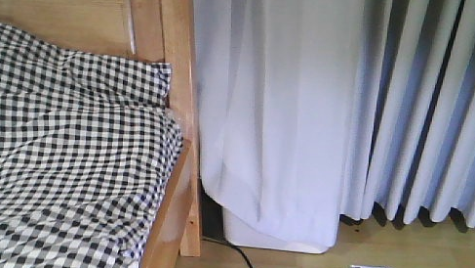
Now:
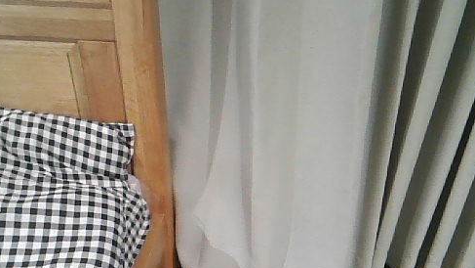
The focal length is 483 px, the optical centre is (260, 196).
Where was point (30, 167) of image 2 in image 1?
[92, 94]
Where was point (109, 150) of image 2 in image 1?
[151, 83]
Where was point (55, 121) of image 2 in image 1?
[109, 60]
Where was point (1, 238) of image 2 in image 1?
[78, 137]
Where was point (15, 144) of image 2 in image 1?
[80, 76]
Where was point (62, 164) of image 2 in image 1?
[116, 93]
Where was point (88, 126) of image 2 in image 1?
[135, 64]
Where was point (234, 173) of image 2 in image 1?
[249, 110]
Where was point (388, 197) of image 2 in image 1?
[376, 139]
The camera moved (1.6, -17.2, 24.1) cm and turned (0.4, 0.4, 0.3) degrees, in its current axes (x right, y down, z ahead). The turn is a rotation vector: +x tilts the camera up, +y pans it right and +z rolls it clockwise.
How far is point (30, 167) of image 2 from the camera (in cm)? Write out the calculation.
Match in image 1: (92, 94)
Lens distortion: small
Without the rotation = (92, 94) rotated by (-0.4, -0.4, -0.3) degrees = (88, 98)
Disparity in y = 98 - 167 = -69 px
Pixels from centre = 98 - 196 = -98 px
Depth = (focal length × move down - pixels from centre × move ahead) / disparity = (483 × (-17.2) - (-98) × 24.1) / (-69) = (-8307.6 - (-2361.8)) / (-69) = -5945.8 / (-69) = 86.2 cm
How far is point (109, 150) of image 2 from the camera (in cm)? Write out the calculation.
Match in image 1: (151, 83)
Lens distortion: small
Without the rotation = (151, 83) rotated by (-0.4, -0.4, -0.3) degrees = (147, 87)
Disparity in y = 87 - 150 = -63 px
Pixels from centre = 87 - 196 = -109 px
Depth = (focal length × move down - pixels from centre × move ahead) / disparity = (483 × (-17.2) - (-109) × 24.1) / (-63) = (-8307.6 - (-2626.9)) / (-63) = -5680.7 / (-63) = 90.2 cm
